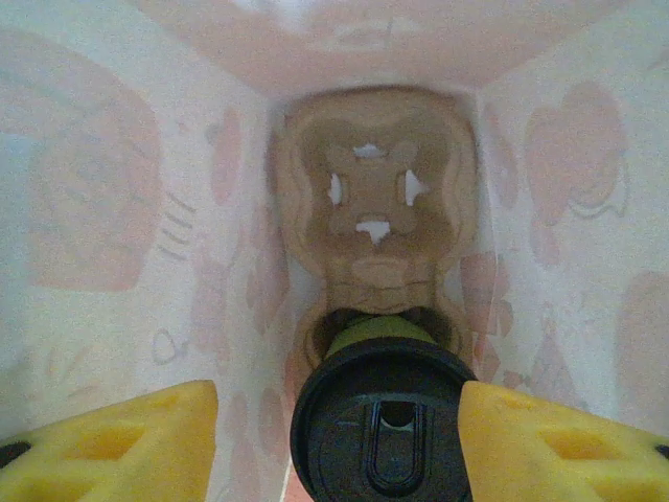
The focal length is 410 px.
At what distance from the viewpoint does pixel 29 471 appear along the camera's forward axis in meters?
0.058

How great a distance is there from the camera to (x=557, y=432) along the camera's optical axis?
7.0 cm

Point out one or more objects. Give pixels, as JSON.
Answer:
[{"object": "pulp cup carrier", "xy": [376, 209]}]

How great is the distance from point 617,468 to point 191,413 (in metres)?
0.071

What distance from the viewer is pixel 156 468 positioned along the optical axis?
0.065m

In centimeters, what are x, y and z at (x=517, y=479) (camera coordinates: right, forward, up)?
(2.9, 6.6, -3.8)

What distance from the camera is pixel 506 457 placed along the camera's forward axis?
7.0cm

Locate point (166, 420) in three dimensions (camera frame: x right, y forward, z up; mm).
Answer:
(-30, 71, -30)

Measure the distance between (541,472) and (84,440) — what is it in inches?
2.89

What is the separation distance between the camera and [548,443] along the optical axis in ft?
0.225

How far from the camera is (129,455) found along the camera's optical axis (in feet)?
0.202

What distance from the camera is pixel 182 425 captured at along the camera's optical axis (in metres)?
0.074

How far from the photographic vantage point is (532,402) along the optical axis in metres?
0.079
